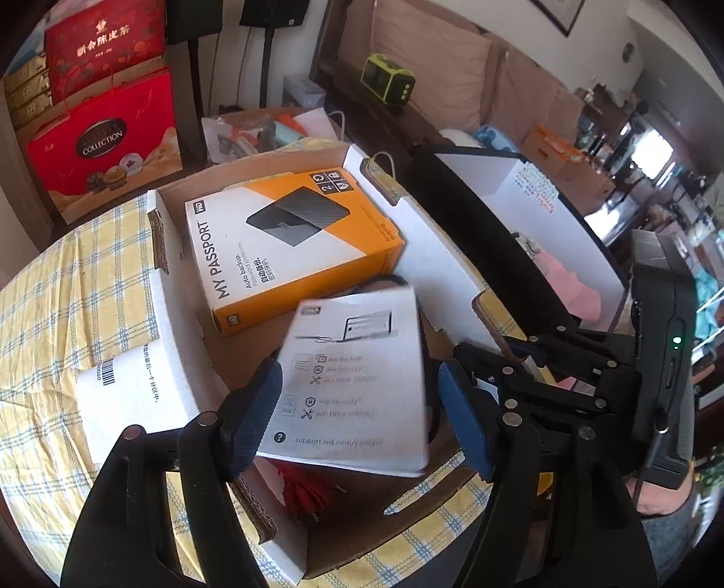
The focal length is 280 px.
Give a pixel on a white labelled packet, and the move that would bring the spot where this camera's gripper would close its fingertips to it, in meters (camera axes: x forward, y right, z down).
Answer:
(131, 398), offset (-0.002, -0.149, 0.035)

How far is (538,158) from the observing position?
1.051m

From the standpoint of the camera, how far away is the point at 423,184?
345 mm

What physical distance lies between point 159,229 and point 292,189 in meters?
0.105

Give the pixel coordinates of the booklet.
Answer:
(353, 385)

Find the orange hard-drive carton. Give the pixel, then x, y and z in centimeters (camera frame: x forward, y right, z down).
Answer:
[290,244], at (17.5, -4.5, -3.1)

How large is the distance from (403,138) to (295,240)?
1.323 feet

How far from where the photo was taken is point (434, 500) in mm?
101

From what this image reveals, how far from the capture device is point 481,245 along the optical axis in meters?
0.295

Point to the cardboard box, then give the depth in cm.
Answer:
(435, 253), 19.1 cm

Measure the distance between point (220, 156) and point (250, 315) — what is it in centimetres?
47.2

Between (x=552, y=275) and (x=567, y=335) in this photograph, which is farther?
(x=552, y=275)

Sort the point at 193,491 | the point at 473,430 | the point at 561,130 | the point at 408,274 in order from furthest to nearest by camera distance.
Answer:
the point at 561,130 > the point at 408,274 > the point at 473,430 > the point at 193,491

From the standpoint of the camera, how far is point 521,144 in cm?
109.5

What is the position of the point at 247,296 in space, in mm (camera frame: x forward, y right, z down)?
(150, -63, 2)

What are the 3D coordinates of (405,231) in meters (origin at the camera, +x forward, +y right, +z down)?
(0.207, 0.035, -0.046)

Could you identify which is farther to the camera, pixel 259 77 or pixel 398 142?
pixel 259 77

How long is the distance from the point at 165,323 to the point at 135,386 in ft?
0.245

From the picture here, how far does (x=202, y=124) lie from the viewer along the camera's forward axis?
48.1 centimetres

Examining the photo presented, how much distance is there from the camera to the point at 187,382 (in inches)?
3.96

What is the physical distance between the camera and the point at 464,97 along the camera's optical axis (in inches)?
30.45
